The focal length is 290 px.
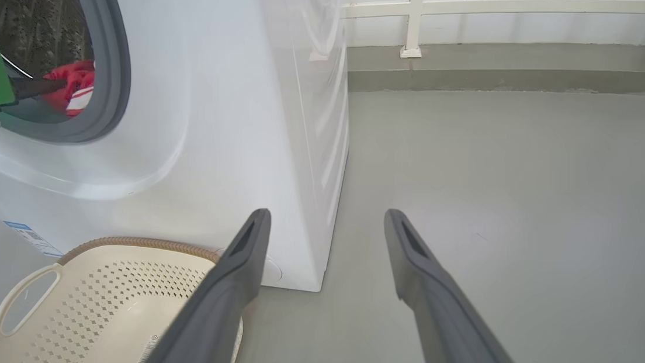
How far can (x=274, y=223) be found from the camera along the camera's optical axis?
350 mm

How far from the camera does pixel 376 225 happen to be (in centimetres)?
59.5

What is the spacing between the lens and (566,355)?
0.388 meters

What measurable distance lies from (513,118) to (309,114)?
2.549 ft

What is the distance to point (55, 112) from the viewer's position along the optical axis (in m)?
0.350

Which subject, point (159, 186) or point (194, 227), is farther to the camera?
point (194, 227)

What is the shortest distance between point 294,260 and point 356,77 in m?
0.811

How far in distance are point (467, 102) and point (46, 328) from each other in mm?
1123

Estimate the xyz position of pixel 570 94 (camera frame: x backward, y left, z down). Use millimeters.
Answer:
(-912, -787, -275)

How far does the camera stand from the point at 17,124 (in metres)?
0.341

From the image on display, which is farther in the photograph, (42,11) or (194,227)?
(42,11)

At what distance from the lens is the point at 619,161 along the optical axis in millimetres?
672

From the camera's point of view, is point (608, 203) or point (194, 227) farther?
point (608, 203)

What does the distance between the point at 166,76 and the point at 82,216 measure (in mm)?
317

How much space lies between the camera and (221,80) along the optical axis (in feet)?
0.768

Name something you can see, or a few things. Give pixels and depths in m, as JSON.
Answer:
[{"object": "washing machine", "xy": [224, 107], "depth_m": 0.251}, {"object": "basket", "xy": [137, 242], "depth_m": 0.429}]

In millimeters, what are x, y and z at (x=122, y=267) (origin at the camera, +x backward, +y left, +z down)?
(-459, 335, 143)

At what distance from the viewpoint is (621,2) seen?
870 mm
